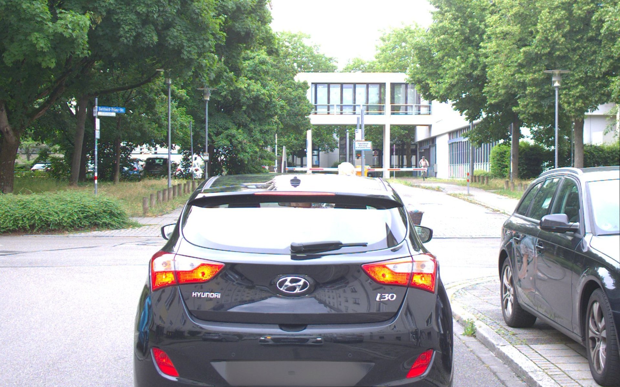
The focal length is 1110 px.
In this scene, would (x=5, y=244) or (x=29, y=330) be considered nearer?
(x=29, y=330)

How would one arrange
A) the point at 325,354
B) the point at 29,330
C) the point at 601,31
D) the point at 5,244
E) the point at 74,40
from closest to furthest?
the point at 325,354, the point at 29,330, the point at 5,244, the point at 74,40, the point at 601,31

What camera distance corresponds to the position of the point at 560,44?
4261cm

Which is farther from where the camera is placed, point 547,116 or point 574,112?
point 547,116

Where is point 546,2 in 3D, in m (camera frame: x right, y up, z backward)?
(9.98, 7.79, -46.29)

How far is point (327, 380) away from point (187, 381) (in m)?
0.72

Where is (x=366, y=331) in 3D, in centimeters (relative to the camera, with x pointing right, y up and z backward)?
(30, -72, -569)

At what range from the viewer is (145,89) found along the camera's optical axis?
4707cm

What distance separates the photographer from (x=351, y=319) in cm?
564

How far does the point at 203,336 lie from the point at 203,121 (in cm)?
5302

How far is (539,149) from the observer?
56136mm

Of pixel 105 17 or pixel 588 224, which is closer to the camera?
pixel 588 224

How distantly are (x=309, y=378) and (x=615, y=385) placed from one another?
240cm

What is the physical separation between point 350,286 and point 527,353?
360cm

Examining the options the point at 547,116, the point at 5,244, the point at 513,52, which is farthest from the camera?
the point at 547,116

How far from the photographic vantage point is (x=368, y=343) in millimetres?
5711

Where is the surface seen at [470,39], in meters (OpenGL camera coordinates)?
(7.21, 6.63, -49.28)

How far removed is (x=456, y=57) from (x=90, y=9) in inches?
922

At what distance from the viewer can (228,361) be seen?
567cm

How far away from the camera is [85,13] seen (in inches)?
1141

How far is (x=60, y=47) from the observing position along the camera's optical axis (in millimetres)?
29842

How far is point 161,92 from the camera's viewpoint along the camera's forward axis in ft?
158

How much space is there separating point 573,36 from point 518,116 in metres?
9.58
